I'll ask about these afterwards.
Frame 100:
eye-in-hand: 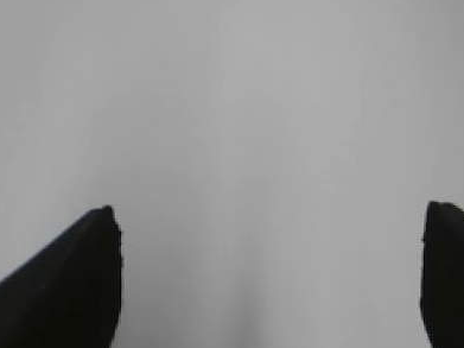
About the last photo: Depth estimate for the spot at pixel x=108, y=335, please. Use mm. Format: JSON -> {"value_mm": 118}
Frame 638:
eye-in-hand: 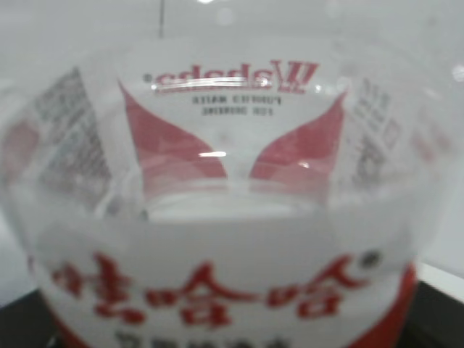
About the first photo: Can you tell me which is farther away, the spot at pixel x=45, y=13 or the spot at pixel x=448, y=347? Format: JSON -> {"value": "spot at pixel x=45, y=13"}
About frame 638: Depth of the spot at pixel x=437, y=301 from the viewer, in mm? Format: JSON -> {"value_mm": 69}
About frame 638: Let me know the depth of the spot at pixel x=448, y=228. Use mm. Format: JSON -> {"value_mm": 327}
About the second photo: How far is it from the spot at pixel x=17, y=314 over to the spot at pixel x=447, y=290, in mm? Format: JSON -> {"value_mm": 356}
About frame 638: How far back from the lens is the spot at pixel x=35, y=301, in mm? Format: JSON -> {"value_mm": 71}
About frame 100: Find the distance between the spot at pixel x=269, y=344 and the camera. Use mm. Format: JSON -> {"value_mm": 350}
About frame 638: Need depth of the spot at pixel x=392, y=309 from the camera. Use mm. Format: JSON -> {"value_mm": 66}
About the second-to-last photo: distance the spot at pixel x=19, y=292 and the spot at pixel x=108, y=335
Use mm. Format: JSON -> {"value_mm": 32}
